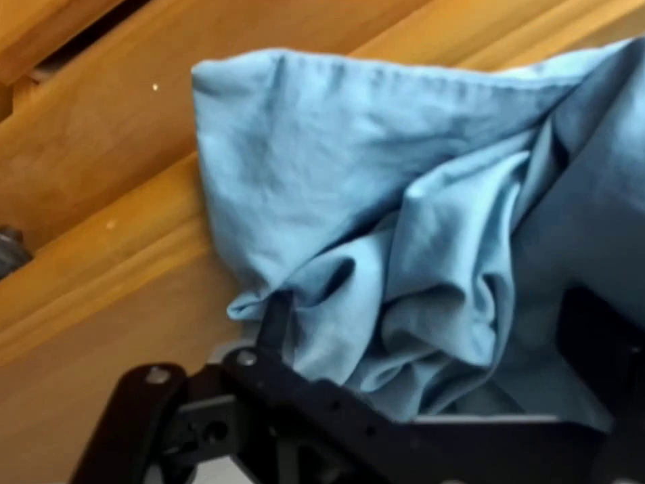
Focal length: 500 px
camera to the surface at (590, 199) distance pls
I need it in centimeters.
~11.9cm.
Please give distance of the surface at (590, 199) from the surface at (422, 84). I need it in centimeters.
~5.0cm.
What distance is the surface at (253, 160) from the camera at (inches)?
~5.4in.
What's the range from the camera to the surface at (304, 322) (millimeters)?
~146mm.
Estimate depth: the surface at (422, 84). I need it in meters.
~0.124m.
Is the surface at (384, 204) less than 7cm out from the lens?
No.
